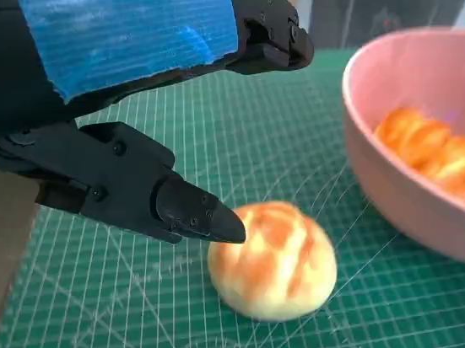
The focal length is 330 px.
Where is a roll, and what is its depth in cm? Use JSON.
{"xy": [273, 260], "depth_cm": 19.1}
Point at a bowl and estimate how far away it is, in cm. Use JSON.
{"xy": [416, 190], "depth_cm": 16.7}
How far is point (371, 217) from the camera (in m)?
0.265
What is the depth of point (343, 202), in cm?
27.6
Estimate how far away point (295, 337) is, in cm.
20.4
